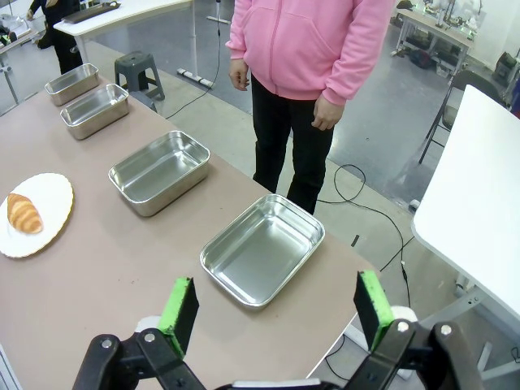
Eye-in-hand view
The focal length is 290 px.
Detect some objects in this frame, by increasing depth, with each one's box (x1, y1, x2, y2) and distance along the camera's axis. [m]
croissant: [7, 193, 43, 234], 0.453 m
rectangular metal tray: [200, 194, 325, 308], 0.493 m
white plate: [0, 173, 74, 258], 0.533 m
white table: [412, 86, 520, 326], 0.586 m
rectangular metal tray: [109, 131, 210, 217], 0.586 m
rectangular metal tray: [61, 84, 128, 140], 0.711 m
rectangular metal tray: [45, 63, 99, 106], 0.730 m
gray plastic stool: [130, 91, 157, 112], 1.539 m
gray plastic stool: [115, 51, 165, 100], 1.640 m
black folding chair: [419, 71, 503, 164], 1.775 m
white table: [394, 10, 474, 74], 2.896 m

